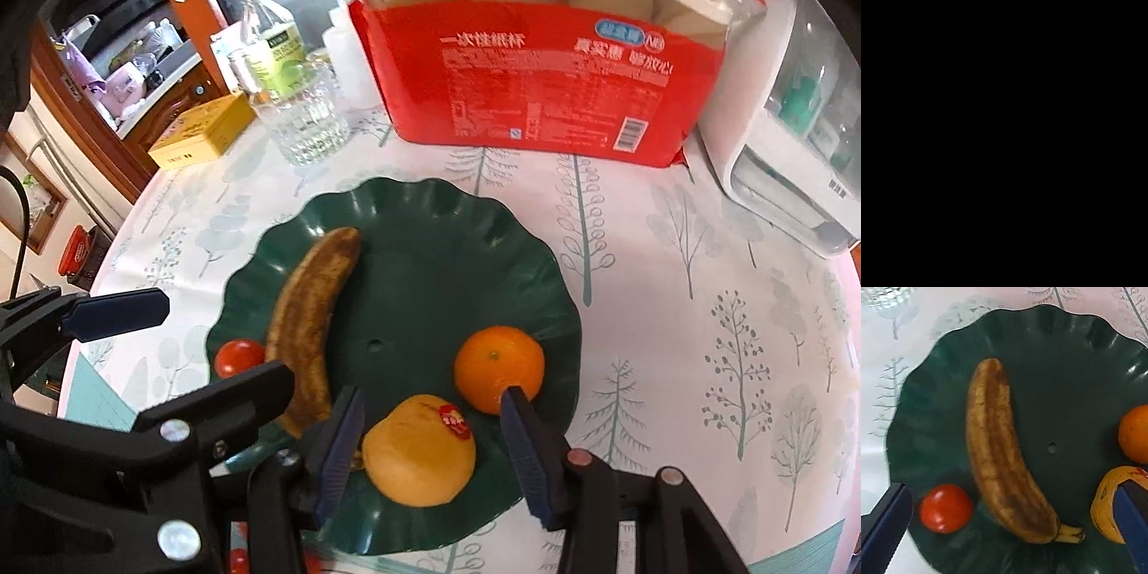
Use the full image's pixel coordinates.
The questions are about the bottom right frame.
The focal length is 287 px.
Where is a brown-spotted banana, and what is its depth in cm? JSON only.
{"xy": [999, 449], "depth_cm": 18.3}
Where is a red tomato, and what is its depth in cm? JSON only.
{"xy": [946, 507], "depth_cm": 17.6}
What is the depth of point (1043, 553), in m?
0.193
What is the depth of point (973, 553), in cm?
18.4
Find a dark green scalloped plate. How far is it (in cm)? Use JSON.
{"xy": [1056, 356], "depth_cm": 24.1}
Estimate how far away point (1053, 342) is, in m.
0.242
